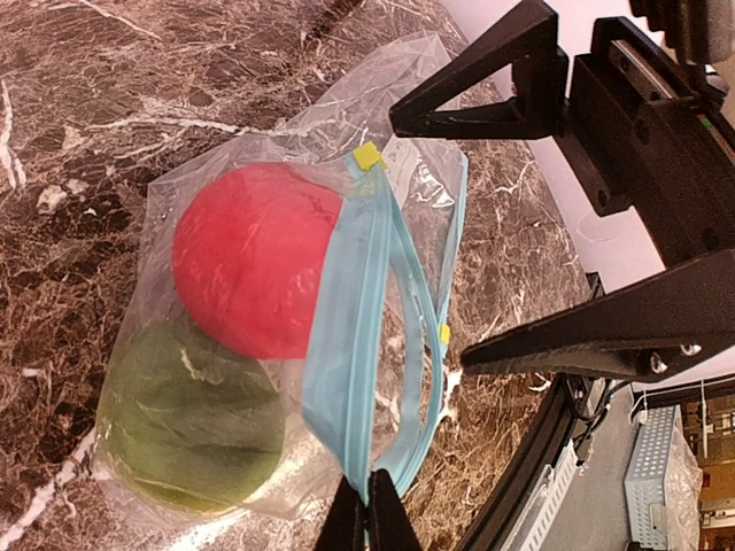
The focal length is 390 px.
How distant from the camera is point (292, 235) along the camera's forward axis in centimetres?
11.8

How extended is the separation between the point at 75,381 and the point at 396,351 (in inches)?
7.72

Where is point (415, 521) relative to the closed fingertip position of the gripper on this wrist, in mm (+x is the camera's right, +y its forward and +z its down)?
(37, 140, 114)

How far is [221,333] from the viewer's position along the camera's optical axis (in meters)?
0.13

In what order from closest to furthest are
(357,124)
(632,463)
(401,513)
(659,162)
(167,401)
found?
1. (401,513)
2. (659,162)
3. (167,401)
4. (357,124)
5. (632,463)

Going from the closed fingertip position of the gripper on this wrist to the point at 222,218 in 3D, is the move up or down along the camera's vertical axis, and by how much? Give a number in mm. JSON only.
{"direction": "up", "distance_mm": 73}

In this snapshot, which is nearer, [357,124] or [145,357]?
[145,357]

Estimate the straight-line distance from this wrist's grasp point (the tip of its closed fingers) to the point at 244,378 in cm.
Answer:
8.0

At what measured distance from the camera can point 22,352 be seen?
125 mm

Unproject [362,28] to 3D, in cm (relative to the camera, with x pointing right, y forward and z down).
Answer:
(0.5, 35.3, -25.8)

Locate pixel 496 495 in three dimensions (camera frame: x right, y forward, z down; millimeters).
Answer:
(122, 295, 191)

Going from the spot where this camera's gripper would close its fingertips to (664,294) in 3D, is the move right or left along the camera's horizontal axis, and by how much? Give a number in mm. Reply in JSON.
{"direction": "right", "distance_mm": 69}

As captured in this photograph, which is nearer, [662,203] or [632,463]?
[662,203]

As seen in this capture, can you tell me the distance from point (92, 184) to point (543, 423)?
442 mm

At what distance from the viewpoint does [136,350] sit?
0.491 ft

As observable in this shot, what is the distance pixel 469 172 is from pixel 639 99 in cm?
29.7

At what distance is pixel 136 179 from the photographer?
179 mm

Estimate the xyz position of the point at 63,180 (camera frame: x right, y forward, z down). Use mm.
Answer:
(-145, 153, -48)

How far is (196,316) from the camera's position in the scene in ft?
0.41

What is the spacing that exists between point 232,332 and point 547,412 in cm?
38.2

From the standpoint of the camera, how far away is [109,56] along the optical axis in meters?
0.18

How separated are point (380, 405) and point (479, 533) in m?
0.16

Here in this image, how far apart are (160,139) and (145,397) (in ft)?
0.46

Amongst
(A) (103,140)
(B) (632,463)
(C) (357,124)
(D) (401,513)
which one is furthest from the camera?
(B) (632,463)

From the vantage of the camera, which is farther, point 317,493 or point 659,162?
point 317,493

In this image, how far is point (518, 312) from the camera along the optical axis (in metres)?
0.39

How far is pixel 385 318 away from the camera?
264 mm
